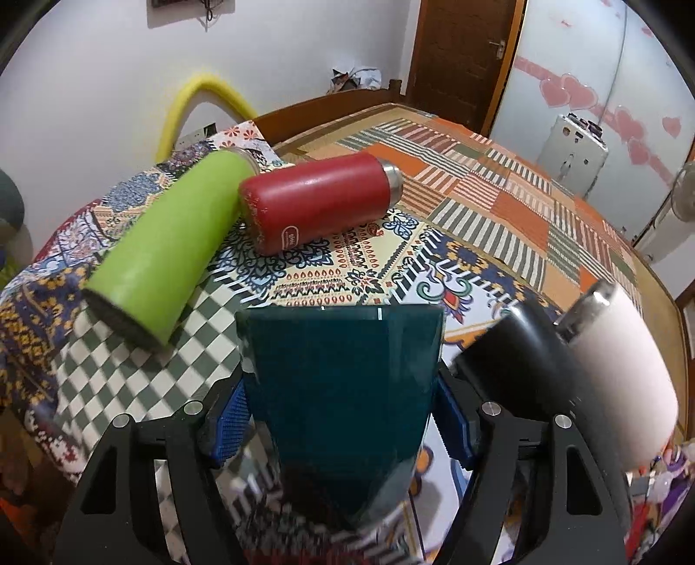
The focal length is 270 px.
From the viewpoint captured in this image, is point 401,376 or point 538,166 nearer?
point 401,376

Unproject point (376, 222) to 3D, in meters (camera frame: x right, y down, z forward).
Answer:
(0.033, -0.059, 0.235)

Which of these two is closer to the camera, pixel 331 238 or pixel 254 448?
pixel 254 448

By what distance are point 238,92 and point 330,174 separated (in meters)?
1.284

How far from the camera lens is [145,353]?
0.472 ft

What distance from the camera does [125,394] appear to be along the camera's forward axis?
124mm

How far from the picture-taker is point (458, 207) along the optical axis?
566 millimetres

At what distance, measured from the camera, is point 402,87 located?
209.5 centimetres

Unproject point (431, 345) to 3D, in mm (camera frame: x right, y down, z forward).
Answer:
(31, 19, 85)

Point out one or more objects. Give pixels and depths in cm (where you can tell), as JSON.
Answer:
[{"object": "dark teal cup", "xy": [343, 391], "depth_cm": 8.2}, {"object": "red bottle", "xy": [322, 202], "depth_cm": 17.7}, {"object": "black bottle", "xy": [517, 365], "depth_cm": 9.9}, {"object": "green bottle", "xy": [170, 244], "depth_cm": 13.4}, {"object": "white bottle", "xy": [626, 378]}]

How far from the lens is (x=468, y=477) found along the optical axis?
4.46 inches

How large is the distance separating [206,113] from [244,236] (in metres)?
1.173

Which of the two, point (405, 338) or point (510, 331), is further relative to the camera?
point (510, 331)

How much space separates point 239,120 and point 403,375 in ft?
4.765

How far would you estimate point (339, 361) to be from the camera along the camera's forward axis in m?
0.081

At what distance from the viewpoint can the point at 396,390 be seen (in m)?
0.083

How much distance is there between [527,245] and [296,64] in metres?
1.491

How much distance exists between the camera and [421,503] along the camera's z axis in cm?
10.5
